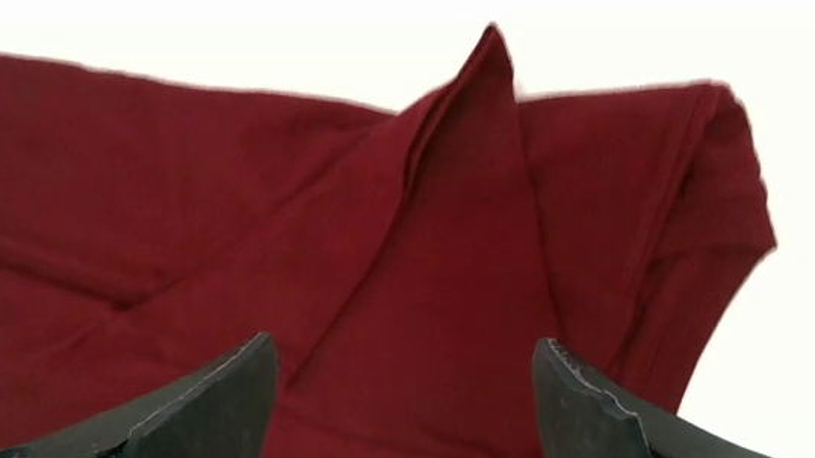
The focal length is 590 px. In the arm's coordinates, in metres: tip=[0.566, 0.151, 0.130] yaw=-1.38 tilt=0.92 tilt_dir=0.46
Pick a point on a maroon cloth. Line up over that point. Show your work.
Maroon cloth: at (136, 224)
Spot straight below the gripper: (494, 325)
Gap right in the image ≈ -0.186 m
Gap up in the image ≈ 0.046 m
Image right, in the arm's axes = (cos(yaw), sin(yaw)) = (cos(-1.38), sin(-1.38)) = (0.190, -0.982)
Image up, in the arm's axes = (-sin(yaw), cos(yaw)) = (0.982, 0.190)
Move = gap right × image right + gap up × image up = -0.186 × (0.190, -0.982) + 0.046 × (0.982, 0.190) = (0.010, 0.191) m
New position = tip + move = (0.566, 0.151) + (0.010, 0.191) = (0.576, 0.342) m
Distance to move = √(0.010² + 0.191²) = 0.191 m
Lined up already (within 0.02 m)? 0.191 ≥ 0.02, so no
